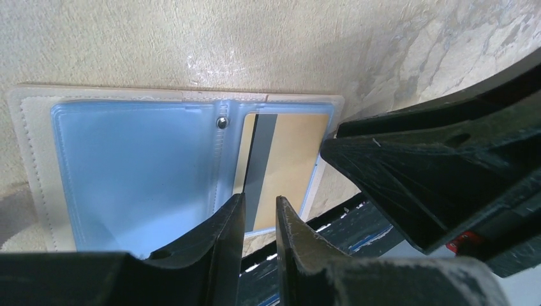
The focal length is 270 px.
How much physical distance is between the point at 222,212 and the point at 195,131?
4.5 centimetres

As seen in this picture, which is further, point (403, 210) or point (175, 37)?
point (403, 210)

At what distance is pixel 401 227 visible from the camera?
14.4 cm

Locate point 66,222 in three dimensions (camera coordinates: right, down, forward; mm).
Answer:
(-99, 32, 129)

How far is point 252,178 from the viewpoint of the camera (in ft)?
0.551

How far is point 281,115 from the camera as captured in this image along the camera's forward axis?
0.510ft

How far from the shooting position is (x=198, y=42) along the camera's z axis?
117 mm

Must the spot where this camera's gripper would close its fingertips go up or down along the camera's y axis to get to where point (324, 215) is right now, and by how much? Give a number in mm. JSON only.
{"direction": "down", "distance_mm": 28}

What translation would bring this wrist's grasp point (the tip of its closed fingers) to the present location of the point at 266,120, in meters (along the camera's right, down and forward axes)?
(0.003, -0.044, 0.004)

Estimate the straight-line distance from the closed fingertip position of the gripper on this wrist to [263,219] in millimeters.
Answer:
48

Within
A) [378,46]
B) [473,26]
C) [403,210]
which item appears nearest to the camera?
[403,210]

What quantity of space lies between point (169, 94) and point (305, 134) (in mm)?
84

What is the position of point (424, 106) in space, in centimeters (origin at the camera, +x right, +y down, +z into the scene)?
(8.0, -2.6, 14.6)

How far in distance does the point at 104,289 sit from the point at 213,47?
0.362ft

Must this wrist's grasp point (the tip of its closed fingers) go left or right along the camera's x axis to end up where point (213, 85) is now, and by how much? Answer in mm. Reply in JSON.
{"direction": "left", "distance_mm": 21}

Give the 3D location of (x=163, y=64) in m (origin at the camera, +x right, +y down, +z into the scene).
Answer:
(-0.047, -0.038, 0.114)

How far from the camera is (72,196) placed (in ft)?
0.400

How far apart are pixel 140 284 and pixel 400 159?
129mm

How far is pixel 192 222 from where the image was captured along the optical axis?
16.1 centimetres

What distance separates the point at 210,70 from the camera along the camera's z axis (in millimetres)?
125

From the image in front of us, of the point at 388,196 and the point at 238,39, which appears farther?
the point at 388,196

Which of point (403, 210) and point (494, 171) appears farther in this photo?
point (403, 210)

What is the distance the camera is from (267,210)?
0.189m

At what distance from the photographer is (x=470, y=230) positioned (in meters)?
0.123

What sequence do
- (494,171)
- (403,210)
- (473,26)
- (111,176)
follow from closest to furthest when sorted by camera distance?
1. (494,171)
2. (111,176)
3. (403,210)
4. (473,26)

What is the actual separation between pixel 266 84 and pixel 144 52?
5.9cm

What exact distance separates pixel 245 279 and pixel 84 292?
21.0cm
